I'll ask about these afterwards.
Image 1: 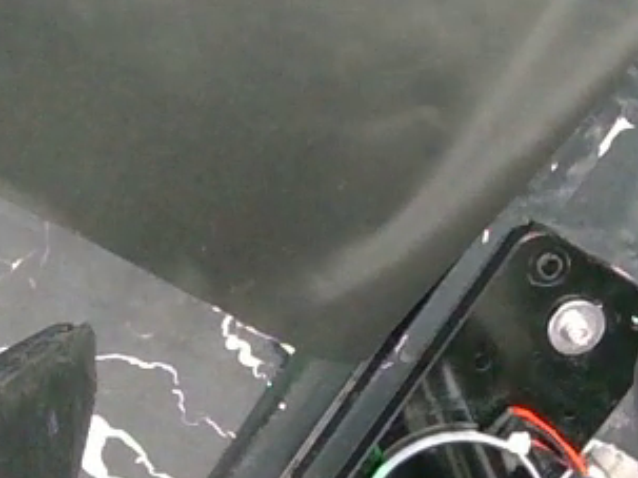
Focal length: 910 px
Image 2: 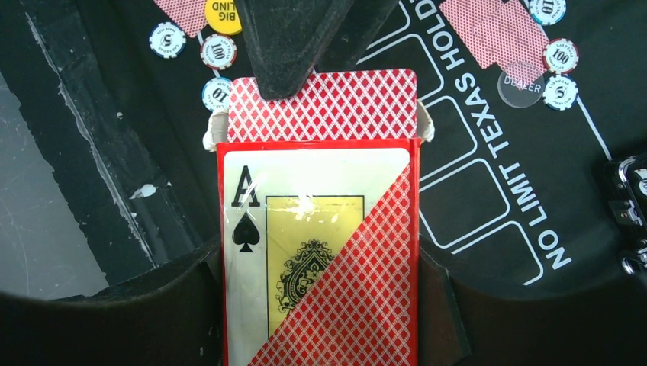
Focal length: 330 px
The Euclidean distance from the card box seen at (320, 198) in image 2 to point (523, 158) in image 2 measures 34.5 centimeters.
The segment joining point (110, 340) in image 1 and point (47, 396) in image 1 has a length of 16.9 centimeters.
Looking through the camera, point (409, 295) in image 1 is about 30.1 centimeters away.
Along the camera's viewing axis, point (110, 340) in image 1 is 29.8 centimeters out.
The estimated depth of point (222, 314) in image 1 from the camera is 29.9 centimeters.
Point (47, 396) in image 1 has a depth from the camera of 13.2 centimeters.
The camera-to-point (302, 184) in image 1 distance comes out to 28.4 centimeters.
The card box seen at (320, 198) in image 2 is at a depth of 10.4 centimeters.
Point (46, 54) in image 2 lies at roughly 36.4 centimeters from the camera.
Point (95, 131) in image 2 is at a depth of 36.4 centimeters.
